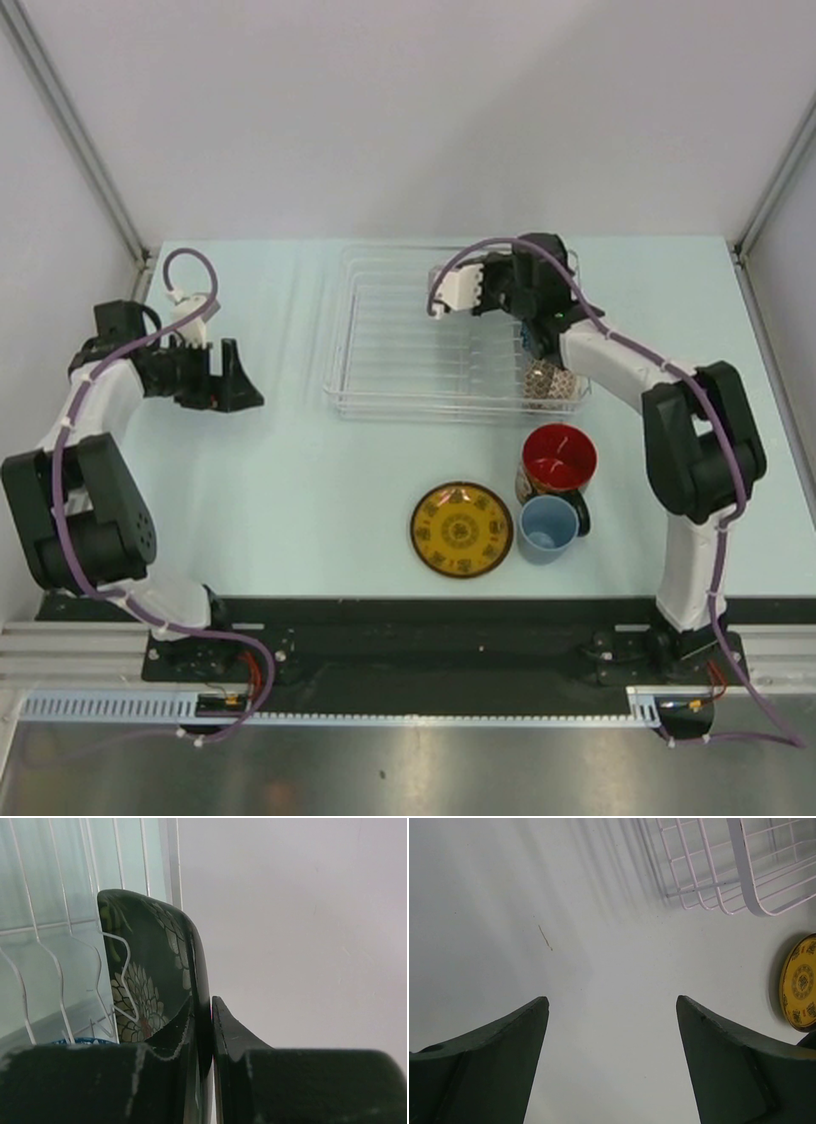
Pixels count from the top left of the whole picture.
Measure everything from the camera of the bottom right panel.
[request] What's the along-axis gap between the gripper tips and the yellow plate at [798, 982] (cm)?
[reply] about 14.3 cm
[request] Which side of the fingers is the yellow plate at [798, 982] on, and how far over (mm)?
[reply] 284 mm right
